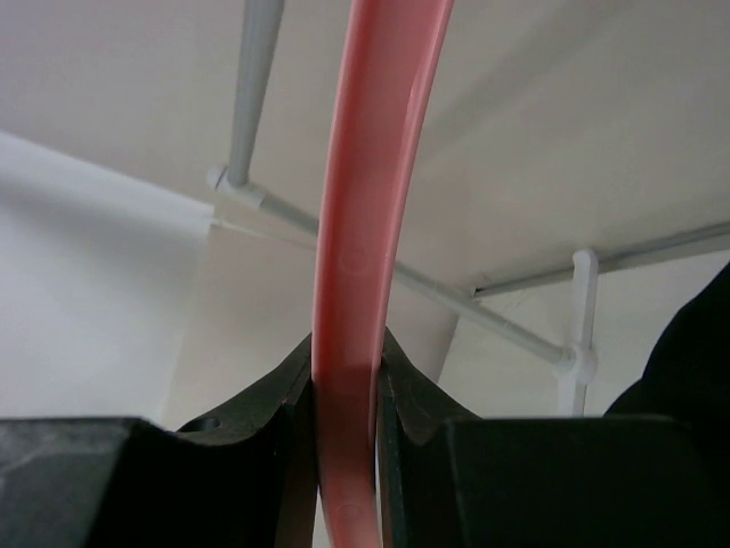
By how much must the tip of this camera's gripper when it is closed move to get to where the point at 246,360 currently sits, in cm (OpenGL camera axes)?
(-23.2, -14.4, -73.8)

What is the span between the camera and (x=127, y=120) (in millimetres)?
645

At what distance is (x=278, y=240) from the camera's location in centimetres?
92.8

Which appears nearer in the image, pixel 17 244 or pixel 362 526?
pixel 362 526

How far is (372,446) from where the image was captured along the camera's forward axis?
10.3 centimetres

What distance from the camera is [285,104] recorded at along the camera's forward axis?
1.709 ft

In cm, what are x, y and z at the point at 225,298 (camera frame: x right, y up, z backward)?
(-27.9, -4.1, -88.6)

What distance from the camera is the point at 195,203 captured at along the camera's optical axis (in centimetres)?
88.3

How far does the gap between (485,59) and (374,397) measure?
371 millimetres

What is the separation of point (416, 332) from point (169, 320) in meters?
0.511

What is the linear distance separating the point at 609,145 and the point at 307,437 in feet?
1.532

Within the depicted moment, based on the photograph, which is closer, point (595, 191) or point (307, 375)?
point (307, 375)

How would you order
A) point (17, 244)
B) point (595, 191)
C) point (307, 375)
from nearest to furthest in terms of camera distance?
point (307, 375)
point (595, 191)
point (17, 244)

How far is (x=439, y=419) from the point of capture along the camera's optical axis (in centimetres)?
3.4

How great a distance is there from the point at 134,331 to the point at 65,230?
0.231 meters

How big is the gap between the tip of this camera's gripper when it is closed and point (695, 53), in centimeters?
35.3

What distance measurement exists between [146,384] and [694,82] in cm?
91.3

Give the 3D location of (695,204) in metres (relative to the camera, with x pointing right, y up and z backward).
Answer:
(0.365, 0.081, -0.496)

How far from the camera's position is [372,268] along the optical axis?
3.47 inches

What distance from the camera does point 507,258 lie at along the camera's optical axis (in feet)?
2.592

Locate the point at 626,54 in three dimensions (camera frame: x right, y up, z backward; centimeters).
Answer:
(19.9, 17.1, -34.1)

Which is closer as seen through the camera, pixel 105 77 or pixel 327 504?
pixel 327 504

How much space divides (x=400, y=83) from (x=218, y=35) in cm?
45.1

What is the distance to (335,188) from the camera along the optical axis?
0.271ft

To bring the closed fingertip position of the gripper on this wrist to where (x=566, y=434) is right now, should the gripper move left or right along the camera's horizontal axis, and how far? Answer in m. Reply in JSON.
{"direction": "right", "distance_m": 0.020}

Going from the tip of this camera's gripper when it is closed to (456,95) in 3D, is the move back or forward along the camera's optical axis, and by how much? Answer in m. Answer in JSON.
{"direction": "forward", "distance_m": 0.289}

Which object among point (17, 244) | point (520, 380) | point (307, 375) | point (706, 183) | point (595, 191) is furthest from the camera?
point (17, 244)
